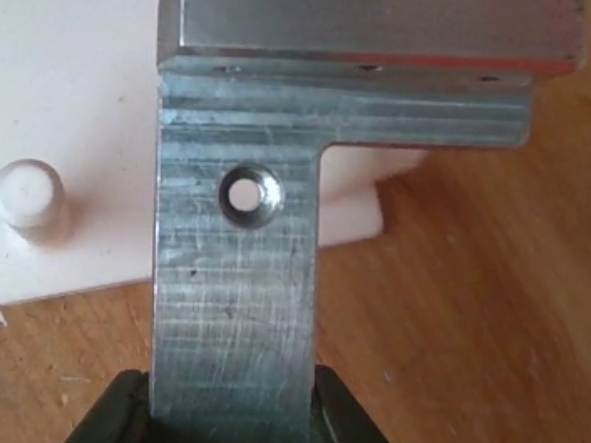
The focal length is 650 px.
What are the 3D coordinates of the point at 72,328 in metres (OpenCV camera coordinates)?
(-0.065, 0.032, 0.188)

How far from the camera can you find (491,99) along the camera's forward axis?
0.254ft

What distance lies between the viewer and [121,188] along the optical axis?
18.2 centimetres

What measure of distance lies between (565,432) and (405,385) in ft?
0.198

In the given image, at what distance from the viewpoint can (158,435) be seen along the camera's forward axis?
7.5 centimetres

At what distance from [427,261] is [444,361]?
3.3 centimetres

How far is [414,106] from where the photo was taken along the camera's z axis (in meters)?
0.076

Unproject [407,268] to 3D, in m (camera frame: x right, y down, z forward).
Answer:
(0.037, 0.015, 0.224)

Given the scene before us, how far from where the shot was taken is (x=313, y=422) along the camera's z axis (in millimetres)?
81

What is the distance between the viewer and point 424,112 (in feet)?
0.249

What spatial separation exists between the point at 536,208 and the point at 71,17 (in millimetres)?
172

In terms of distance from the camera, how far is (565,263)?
243mm

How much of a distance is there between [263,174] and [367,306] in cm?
14.9

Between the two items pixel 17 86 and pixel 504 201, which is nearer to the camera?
pixel 17 86

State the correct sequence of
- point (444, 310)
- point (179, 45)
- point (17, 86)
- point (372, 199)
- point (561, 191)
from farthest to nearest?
point (561, 191) > point (444, 310) > point (372, 199) > point (17, 86) > point (179, 45)

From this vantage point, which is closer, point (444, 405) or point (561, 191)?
point (444, 405)

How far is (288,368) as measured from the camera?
76 mm
